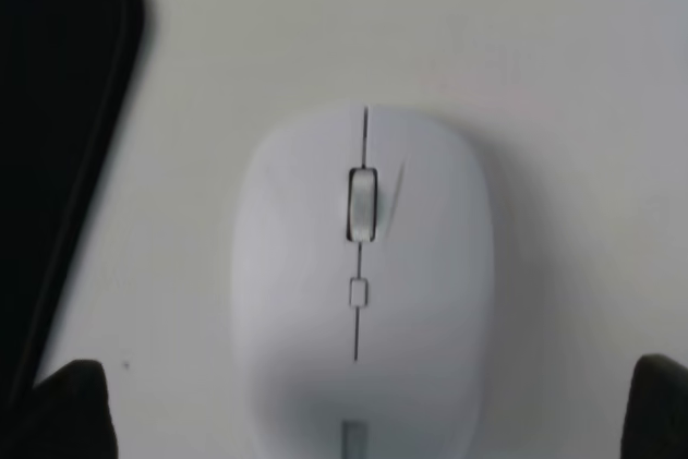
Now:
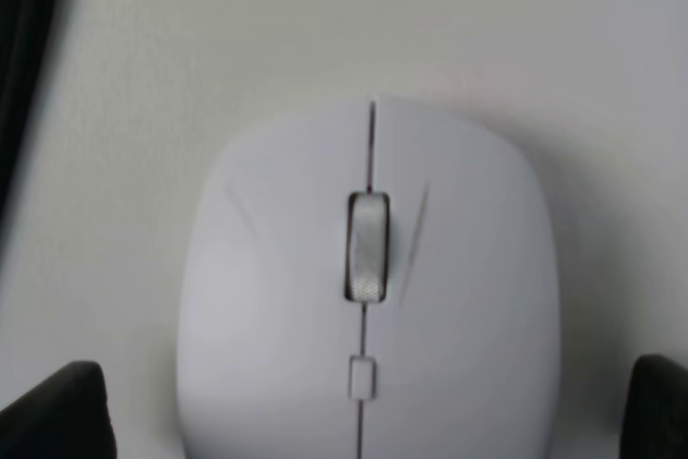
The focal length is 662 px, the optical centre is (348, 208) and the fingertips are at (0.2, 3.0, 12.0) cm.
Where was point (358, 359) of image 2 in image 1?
[356, 280]
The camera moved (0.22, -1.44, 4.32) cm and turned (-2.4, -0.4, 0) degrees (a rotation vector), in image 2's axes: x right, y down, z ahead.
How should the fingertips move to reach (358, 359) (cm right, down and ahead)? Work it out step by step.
Match in image 1: (356, 280)
Lens distortion: small
Corrected for the turn = (356, 280) rotated by (2.4, 0.4, 0) degrees = (361, 252)
Parallax in y = 252 - 359 = -107 px
Pixels from centre = 252 - 208 = 44 px
Depth = (focal length × move down - pixels from centre × move ahead) / parallax = (662 × (-1.44) - 44 × 4.32) / (-107) = (-953.28 - 190.08) / (-107) = -1143.36 / (-107) = 10.7 cm
Right of the camera = (x - centre x) × depth / focal length = (358 - 348) × 10.7 / 662 = 0.2 cm
Down from the camera = (y - centre y) × depth / focal length = (359 - 208) × 10.7 / 662 = 2.4 cm
From the fingertips = (right, down, depth) - fingertips = (0.2, 2.4, 10.7) - (0.2, 3.0, 12.0) = (0.0, -0.6, -1.3) cm
Between the fingers? maybe
